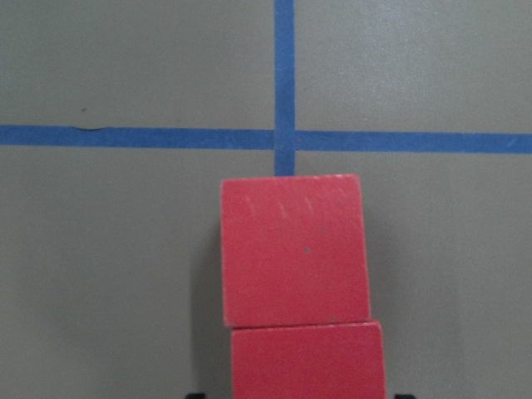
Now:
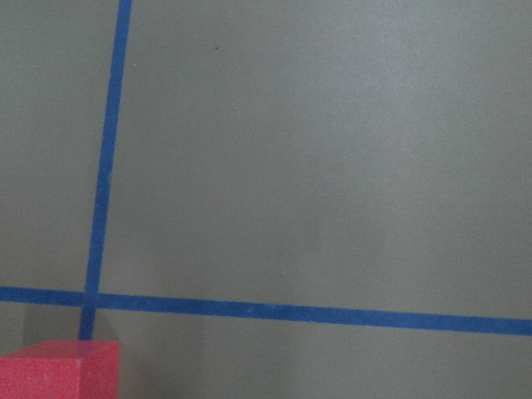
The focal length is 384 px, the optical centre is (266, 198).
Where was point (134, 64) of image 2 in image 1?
out of view
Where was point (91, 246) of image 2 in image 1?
[275, 69]
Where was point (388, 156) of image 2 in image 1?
out of view
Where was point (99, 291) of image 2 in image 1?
[293, 128]
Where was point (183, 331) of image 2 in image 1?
[418, 176]
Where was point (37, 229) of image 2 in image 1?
[194, 49]
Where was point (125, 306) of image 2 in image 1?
[333, 147]
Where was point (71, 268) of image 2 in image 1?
[249, 99]
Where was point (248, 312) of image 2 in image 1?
[505, 148]
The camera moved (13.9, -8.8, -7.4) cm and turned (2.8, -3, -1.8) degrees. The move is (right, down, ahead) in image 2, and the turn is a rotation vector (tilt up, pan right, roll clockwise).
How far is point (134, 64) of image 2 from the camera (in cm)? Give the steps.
Same point in image 1: out of view, so can't triangulate
Depth ≈ 28.8 cm
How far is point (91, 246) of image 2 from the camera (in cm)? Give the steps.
Same point in image 1: (275, 69)
Lens distortion: small
Corrected for the turn = (275, 69) rotated by (-2.8, 3, 1.8) degrees = (299, 90)
Shift in x = 299 - 91 = 208 px
Pixels from centre = 299 - 266 = 33 px
Depth = (focal length * move right - pixels from centre * move ahead) / shift = (384 * 13.9 - 33 * (-7.4)) / 208 = (5337.6 - (-244.2)) / 208 = 5581.8 / 208 = 26.8 cm
